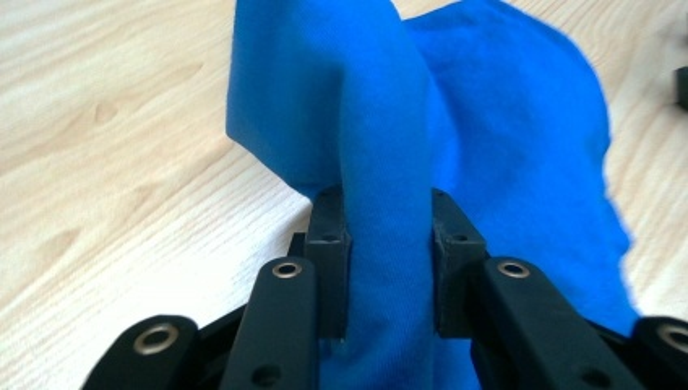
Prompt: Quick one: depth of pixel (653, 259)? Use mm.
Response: 153

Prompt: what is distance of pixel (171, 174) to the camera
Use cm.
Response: 16.9

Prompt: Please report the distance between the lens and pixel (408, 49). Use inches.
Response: 3.4

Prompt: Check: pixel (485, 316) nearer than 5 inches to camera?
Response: Yes

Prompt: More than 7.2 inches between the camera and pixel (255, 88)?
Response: No

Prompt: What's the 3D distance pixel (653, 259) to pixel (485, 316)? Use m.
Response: 0.136

